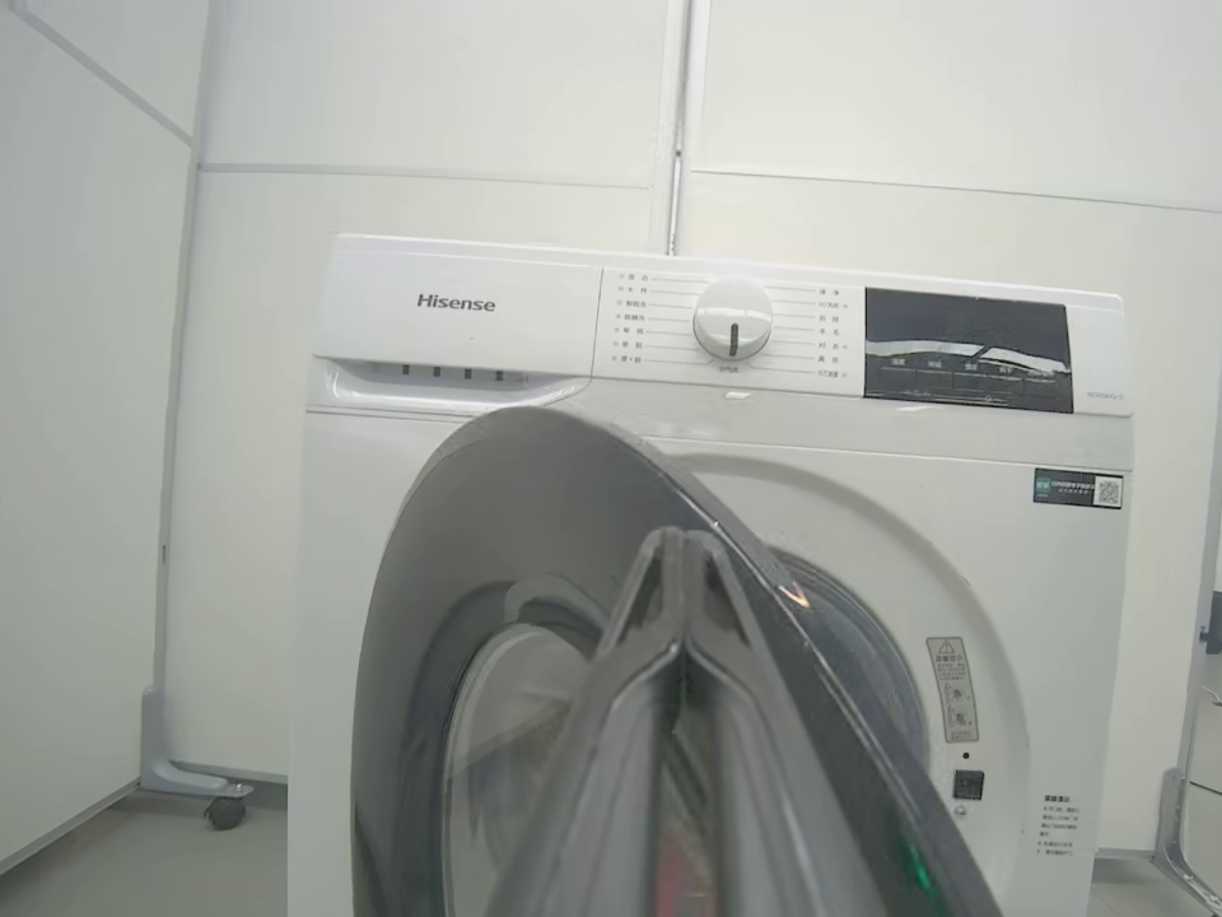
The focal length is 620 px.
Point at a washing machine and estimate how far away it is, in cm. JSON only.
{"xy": [875, 418], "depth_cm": 44.2}
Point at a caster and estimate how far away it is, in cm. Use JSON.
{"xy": [224, 813], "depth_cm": 104.4}
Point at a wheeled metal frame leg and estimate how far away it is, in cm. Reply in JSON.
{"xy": [1169, 857], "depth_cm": 106.9}
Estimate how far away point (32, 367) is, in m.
0.79
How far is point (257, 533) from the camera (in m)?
1.05
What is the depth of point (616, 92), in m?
1.00
